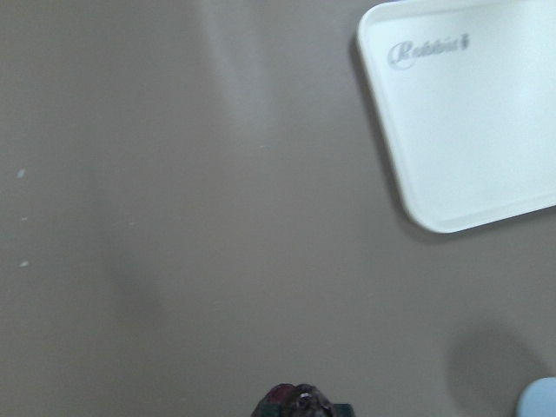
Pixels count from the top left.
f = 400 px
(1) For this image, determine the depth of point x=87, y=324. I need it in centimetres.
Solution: 29.6 cm
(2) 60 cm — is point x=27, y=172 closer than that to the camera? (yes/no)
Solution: yes
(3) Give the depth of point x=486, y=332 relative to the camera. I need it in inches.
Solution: 13.2 in
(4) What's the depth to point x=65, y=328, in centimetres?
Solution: 29.4 cm
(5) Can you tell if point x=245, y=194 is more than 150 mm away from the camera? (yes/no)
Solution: yes
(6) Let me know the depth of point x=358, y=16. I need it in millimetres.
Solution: 388 mm
